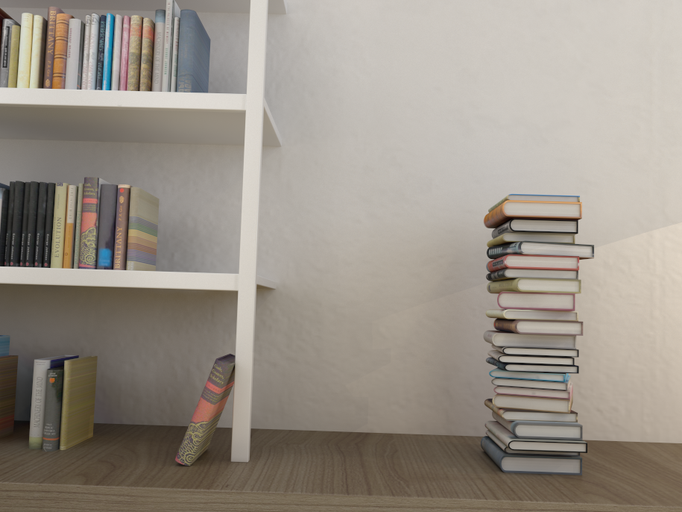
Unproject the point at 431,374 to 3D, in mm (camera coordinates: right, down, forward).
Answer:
(289, 375, 2095)

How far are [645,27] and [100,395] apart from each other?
2136 mm

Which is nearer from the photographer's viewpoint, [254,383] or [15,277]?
[15,277]

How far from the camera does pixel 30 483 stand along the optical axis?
4.57ft

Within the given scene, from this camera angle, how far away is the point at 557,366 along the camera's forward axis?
1.66m

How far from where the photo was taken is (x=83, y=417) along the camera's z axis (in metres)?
1.83

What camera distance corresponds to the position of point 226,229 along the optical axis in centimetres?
214

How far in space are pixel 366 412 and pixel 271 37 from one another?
4.13 feet

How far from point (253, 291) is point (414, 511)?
0.65 meters

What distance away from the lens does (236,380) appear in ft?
5.41

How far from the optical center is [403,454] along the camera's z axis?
69.9 inches

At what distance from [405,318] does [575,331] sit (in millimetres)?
603

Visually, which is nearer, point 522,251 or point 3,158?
point 522,251

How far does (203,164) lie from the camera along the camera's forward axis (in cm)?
216

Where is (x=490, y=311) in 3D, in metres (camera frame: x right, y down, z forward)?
(0.42, 0.16, 1.85)

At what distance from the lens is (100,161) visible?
217 centimetres

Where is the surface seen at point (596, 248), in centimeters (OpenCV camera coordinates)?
(82, -3, 212)

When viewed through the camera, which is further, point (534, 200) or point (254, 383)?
point (254, 383)

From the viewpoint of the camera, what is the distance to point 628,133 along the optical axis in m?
2.15

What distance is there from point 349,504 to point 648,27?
180cm

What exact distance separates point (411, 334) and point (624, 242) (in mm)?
745
